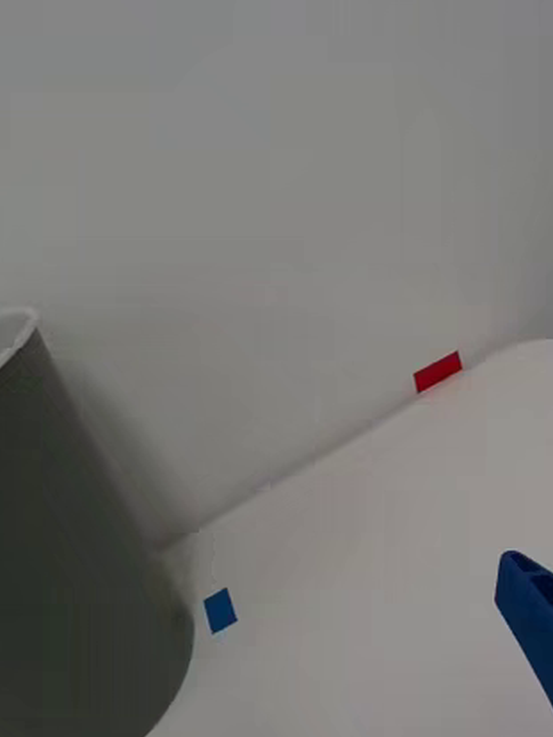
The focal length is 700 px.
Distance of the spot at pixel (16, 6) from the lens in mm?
406 mm
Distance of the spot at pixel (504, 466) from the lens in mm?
464 mm
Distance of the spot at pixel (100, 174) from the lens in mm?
453 mm
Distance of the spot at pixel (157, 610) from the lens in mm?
413 mm
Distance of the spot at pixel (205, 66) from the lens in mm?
452 mm
